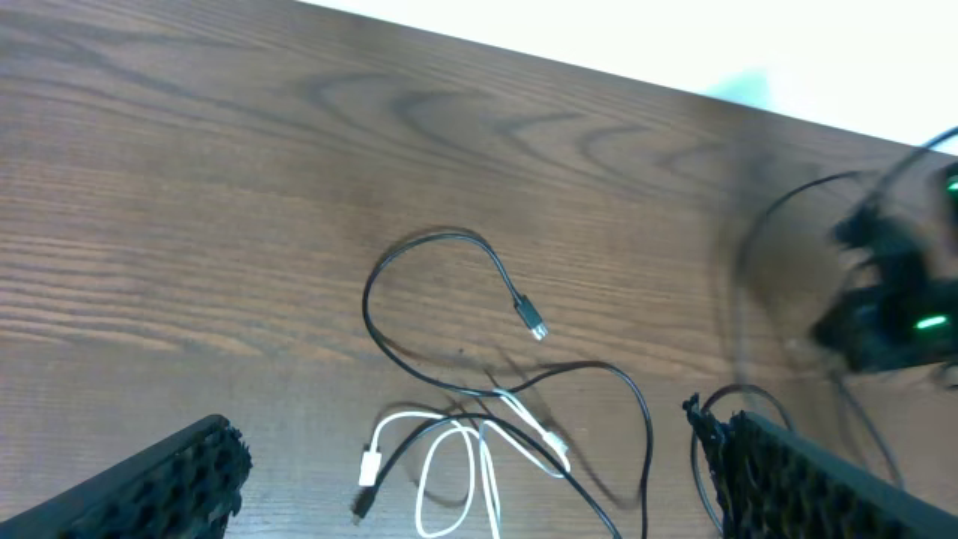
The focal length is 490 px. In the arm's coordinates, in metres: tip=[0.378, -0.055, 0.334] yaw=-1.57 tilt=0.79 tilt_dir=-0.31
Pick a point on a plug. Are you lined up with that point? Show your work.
Plug: pixel (527, 312)
Spot straight below the gripper: (360, 420)
Gap right in the image ~ 0.148 m
Gap up in the image ~ 0.101 m
Image right, in the arm's axes = (cos(yaw), sin(yaw)) = (cos(-1.57), sin(-1.57)) = (0.001, -1.000)
Image up, in the arm's axes = (-sin(yaw), cos(yaw)) = (1.000, 0.001)
Move = gap right * image right + gap up * image up = 0.148 * (0.001, -1.000) + 0.101 * (1.000, 0.001) = (0.101, -0.148) m
Goal = tip + move = (0.378, -0.055) + (0.101, -0.148) = (0.479, -0.203) m
Distance to move = sqrt(0.101**2 + (-0.148)**2) = 0.179 m
Lined up (within 0.02 m)? 0.179 >= 0.02, so no
